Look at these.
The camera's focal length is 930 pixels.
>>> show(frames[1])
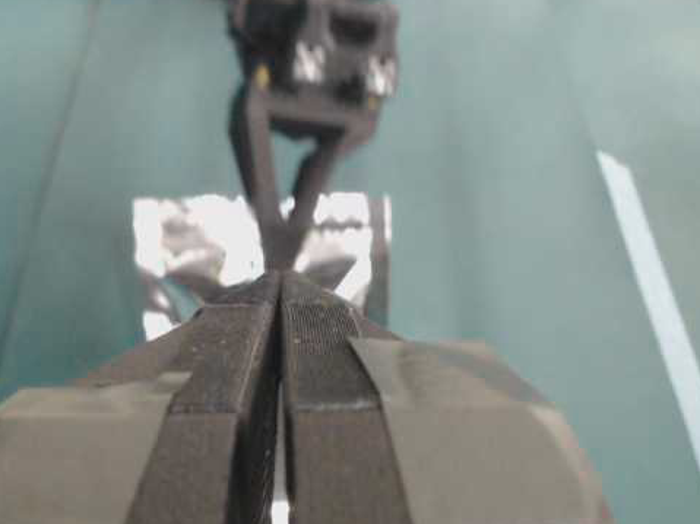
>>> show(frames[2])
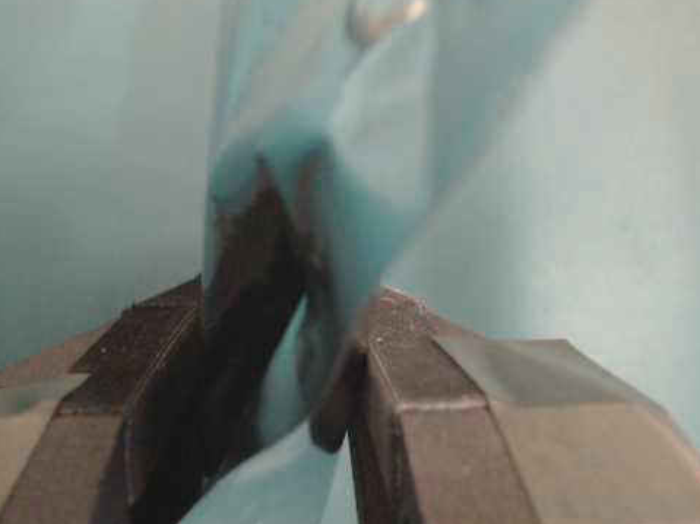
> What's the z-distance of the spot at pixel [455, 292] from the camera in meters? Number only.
0.186
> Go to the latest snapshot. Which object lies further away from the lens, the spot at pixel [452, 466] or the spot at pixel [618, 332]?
spot at pixel [618, 332]
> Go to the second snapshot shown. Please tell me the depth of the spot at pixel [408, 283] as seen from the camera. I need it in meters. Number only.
0.186
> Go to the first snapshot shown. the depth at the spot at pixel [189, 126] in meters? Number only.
0.566
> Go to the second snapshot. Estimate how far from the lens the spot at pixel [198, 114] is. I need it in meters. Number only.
0.201
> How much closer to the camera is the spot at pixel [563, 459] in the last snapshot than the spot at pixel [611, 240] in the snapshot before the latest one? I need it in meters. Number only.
0.434
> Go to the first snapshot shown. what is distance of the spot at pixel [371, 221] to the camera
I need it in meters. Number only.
0.507
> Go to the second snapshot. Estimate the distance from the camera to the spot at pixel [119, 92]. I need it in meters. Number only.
0.202
